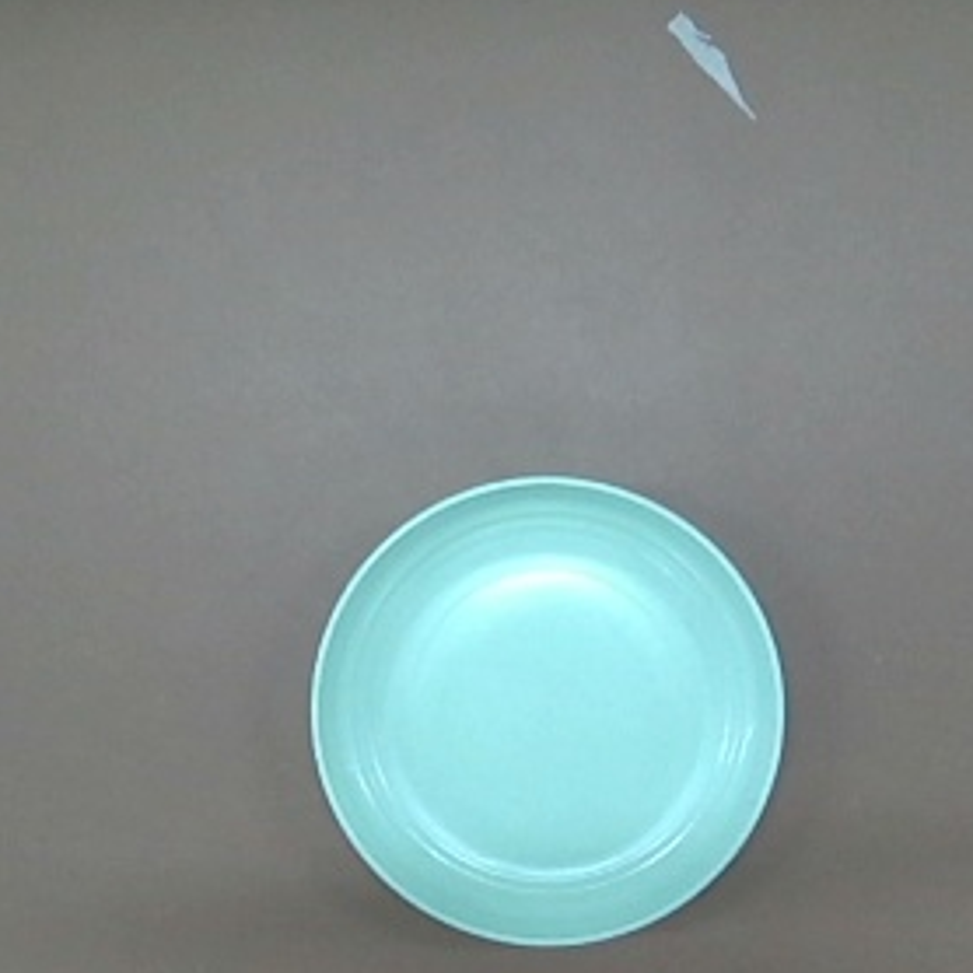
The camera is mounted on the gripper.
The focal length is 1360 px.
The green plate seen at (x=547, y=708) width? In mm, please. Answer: around 198 millimeters
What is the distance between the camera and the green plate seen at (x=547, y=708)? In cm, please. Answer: around 58.3 centimeters
